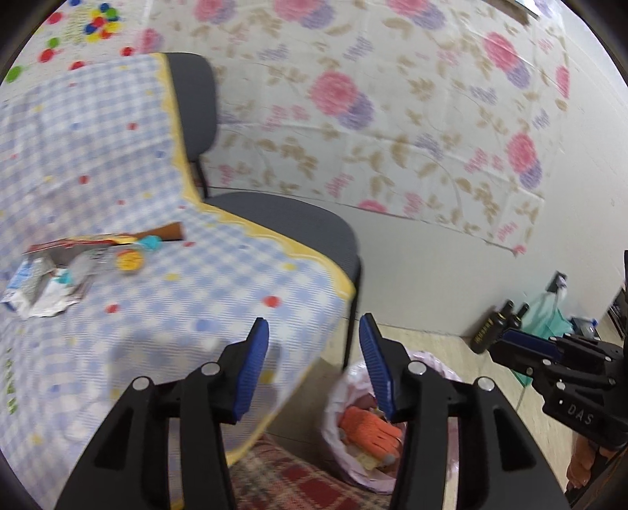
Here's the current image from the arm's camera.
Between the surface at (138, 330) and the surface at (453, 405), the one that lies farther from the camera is the surface at (138, 330).
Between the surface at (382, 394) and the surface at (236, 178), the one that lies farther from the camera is the surface at (236, 178).
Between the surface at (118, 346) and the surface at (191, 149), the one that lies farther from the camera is the surface at (191, 149).
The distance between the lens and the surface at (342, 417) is 37.9 centimeters.
